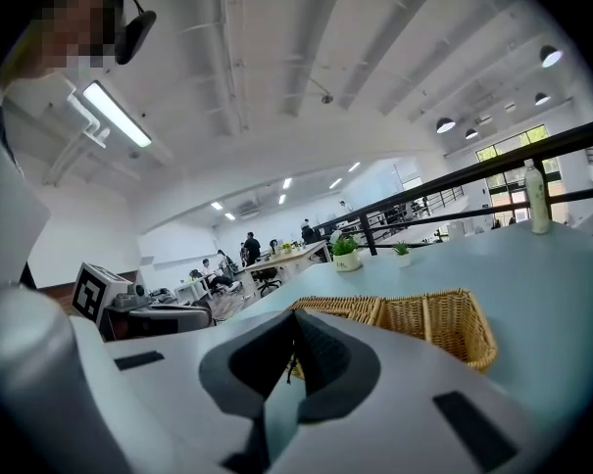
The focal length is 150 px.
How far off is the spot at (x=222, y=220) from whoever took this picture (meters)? 5.024 meters.
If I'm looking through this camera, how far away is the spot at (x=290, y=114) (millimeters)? 2763 millimeters.
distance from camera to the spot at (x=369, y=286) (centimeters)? 42.6 centimeters.
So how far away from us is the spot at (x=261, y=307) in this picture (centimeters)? 58.1 centimeters.
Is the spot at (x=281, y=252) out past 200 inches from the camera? No.
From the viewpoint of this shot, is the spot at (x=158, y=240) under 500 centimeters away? Yes.
